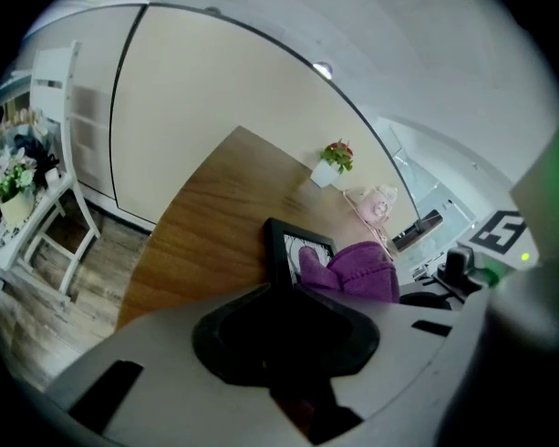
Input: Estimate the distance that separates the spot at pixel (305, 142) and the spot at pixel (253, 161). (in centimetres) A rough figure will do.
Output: 26cm
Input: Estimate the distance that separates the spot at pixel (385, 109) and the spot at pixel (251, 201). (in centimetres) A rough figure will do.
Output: 377cm
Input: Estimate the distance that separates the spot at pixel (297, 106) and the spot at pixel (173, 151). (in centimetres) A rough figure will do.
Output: 44cm
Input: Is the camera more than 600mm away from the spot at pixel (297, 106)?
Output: nope
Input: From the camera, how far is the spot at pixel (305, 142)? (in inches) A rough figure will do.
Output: 16in
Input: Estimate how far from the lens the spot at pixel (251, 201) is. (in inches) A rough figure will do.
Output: 7in
